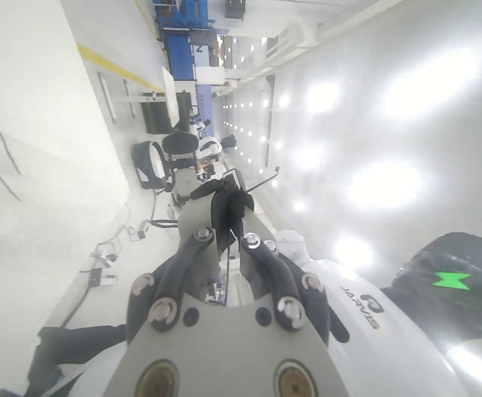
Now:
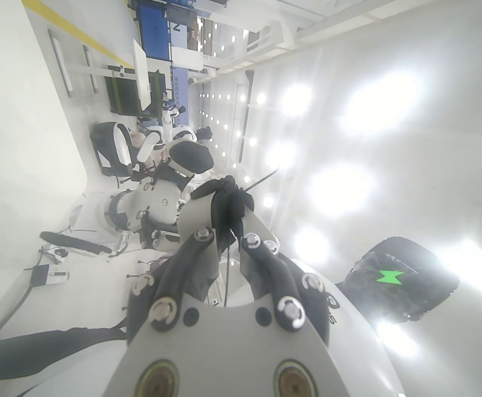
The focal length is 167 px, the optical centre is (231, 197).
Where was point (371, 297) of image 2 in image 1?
[427, 304]
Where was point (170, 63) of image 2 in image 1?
[195, 82]
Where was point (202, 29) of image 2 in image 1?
[222, 45]
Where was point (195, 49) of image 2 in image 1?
[216, 65]
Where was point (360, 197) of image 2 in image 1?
[410, 194]
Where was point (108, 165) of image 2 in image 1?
[146, 179]
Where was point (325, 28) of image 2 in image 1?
[349, 17]
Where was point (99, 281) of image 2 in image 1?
hidden
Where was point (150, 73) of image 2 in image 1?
[177, 93]
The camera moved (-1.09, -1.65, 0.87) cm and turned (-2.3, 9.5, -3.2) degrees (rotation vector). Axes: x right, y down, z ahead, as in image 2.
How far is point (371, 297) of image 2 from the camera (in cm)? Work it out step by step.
In image 1: (427, 304)
Lens distortion: small
Corrected for the turn = (427, 304) rotated by (2.3, -9.5, 3.2) degrees = (363, 288)
Disparity in y = 288 - 297 = -9 px, too small to triangulate
Depth by eye ≈ 39.9 cm
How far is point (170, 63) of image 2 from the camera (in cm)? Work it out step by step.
In image 1: (195, 82)
Lens distortion: small
Corrected for the turn = (195, 82) rotated by (2.3, -9.5, 3.2) degrees = (170, 63)
Disparity in x = 170 - 170 = 0 px, too small to triangulate
Depth by eye ≈ 496.6 cm
